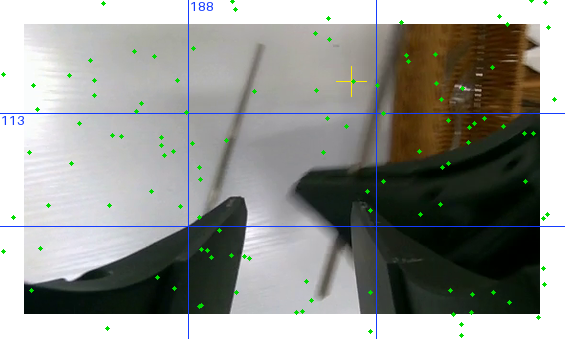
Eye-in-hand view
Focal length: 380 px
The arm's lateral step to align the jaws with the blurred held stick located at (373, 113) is 6.5 cm to the right.
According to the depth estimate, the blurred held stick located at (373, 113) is 35.9 cm from the camera.
